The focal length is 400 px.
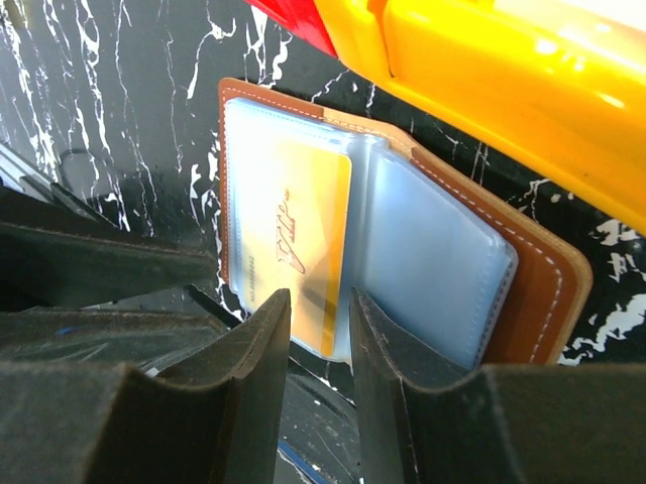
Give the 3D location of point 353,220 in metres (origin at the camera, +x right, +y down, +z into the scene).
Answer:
(0.010, -0.009, 0.131)

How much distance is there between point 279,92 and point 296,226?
52 mm

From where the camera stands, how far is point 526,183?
10.5cm

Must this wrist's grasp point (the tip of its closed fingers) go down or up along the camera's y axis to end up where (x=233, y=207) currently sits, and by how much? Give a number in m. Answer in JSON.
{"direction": "up", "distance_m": 0.037}

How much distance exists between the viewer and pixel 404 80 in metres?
0.079

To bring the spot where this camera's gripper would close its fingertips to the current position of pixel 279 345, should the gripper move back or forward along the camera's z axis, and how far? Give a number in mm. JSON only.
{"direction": "back", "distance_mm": 38}

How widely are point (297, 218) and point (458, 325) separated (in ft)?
0.227

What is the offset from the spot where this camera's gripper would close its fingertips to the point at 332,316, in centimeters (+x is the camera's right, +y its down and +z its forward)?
(0.5, 0.8, 0.6)

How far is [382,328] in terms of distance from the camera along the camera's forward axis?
0.102m

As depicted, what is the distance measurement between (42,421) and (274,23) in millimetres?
146

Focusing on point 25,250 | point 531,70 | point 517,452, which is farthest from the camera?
point 25,250

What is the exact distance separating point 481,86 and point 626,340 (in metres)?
0.082

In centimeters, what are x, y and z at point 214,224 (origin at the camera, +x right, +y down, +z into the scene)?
(-5.9, -1.2, 21.4)

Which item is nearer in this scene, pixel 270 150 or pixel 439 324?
pixel 439 324

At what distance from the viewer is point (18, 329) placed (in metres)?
0.111

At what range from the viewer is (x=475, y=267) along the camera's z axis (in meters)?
0.101

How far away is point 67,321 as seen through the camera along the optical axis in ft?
0.393

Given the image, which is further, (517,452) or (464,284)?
(464,284)

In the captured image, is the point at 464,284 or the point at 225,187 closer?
the point at 464,284

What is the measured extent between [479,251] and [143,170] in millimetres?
217

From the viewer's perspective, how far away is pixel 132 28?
20.2cm

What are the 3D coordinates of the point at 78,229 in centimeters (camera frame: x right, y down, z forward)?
(-8.7, -0.6, 13.9)

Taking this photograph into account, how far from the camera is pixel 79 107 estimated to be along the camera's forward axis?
279 mm

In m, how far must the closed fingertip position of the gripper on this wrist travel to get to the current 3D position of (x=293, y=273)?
0.018

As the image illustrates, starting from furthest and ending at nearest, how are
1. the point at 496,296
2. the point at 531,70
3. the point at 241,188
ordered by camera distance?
1. the point at 241,188
2. the point at 496,296
3. the point at 531,70

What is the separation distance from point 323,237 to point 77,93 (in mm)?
240

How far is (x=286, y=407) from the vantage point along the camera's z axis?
239 millimetres
